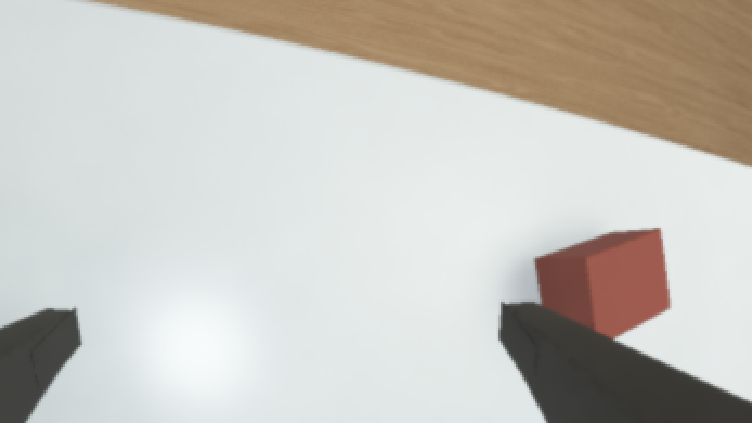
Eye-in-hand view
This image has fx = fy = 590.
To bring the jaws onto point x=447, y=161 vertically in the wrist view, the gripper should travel 25 millimetres up.
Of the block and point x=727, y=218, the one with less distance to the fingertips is the block.
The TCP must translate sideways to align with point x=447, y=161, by 48 millimetres right.
